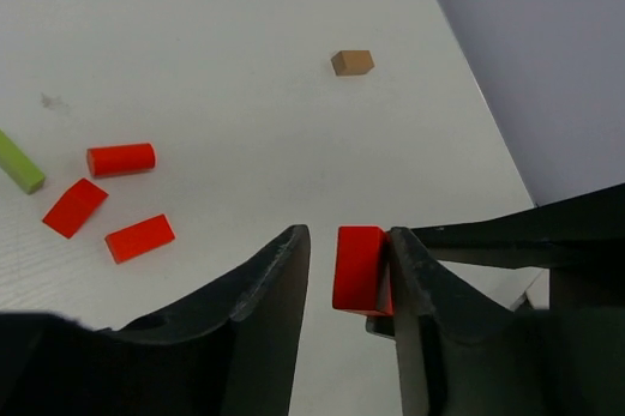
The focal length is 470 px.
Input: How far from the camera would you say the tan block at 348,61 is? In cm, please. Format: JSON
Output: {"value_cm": 59.5}
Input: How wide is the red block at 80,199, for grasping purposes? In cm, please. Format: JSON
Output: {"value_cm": 2.6}
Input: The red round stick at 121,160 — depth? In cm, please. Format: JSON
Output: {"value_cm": 39.8}
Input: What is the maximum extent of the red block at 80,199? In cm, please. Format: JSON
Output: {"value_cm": 4.6}
